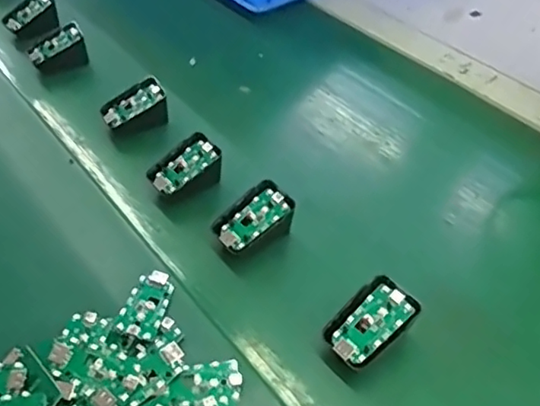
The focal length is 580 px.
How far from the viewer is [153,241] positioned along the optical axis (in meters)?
0.513

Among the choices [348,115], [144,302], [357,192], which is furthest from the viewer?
[348,115]

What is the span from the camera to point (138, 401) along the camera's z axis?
0.399 metres

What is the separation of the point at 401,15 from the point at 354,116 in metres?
0.211

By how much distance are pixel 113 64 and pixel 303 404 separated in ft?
1.507

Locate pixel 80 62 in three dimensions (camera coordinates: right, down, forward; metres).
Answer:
(-0.230, -0.170, 0.693)

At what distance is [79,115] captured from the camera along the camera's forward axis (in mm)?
660

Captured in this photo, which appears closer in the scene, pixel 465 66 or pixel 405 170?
pixel 405 170

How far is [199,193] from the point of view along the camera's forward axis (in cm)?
55.2

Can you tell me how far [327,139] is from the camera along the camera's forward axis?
610 millimetres

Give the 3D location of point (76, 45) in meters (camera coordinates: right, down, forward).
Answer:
(-0.233, -0.189, 0.685)

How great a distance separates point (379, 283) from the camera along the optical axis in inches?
17.52

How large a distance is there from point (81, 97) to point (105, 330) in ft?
1.126

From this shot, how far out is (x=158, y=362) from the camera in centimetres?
41.6

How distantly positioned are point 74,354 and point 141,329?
0.051 m

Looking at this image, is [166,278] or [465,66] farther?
[465,66]

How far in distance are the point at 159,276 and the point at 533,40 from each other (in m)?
0.557

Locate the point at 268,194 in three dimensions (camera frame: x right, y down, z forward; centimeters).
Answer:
(-0.2, -0.7, 50.9)

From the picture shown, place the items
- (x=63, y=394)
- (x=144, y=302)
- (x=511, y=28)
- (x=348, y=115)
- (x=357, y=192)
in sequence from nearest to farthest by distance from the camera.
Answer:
(x=63, y=394), (x=144, y=302), (x=357, y=192), (x=348, y=115), (x=511, y=28)

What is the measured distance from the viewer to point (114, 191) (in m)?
0.564

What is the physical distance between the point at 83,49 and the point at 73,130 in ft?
0.392

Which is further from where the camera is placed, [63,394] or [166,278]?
[166,278]

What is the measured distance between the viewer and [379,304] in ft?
1.433
